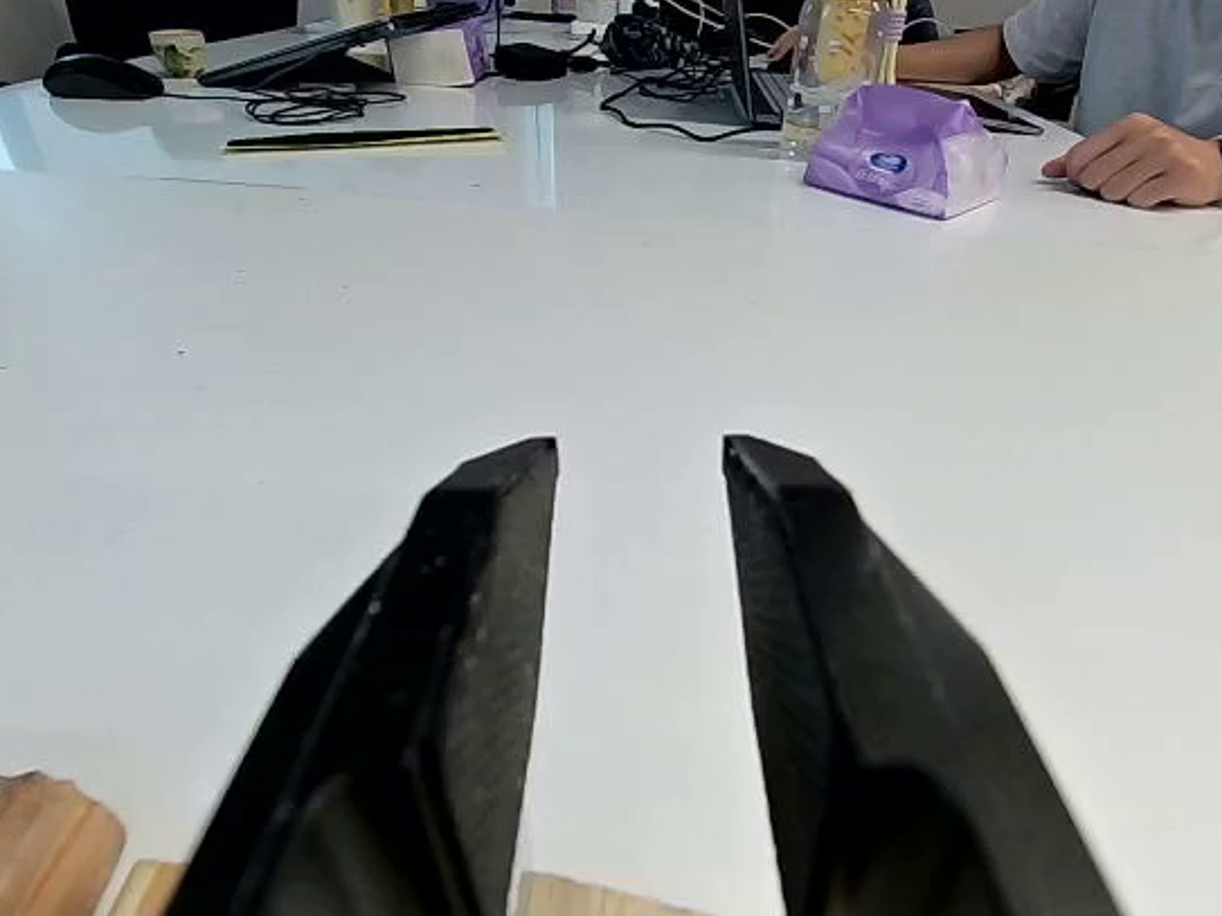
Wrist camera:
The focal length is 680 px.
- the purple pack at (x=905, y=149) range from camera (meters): 0.499
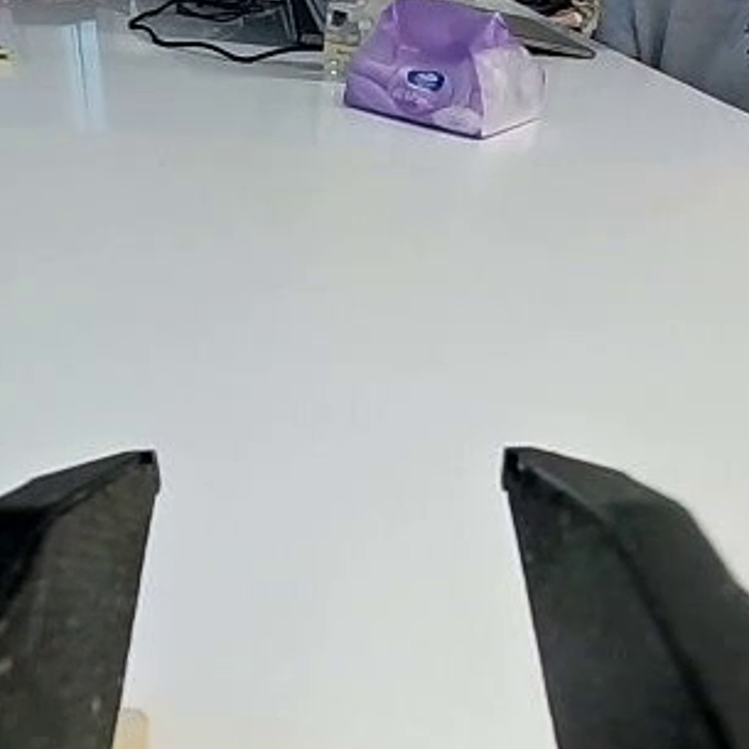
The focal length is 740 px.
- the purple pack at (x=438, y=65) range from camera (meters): 0.521
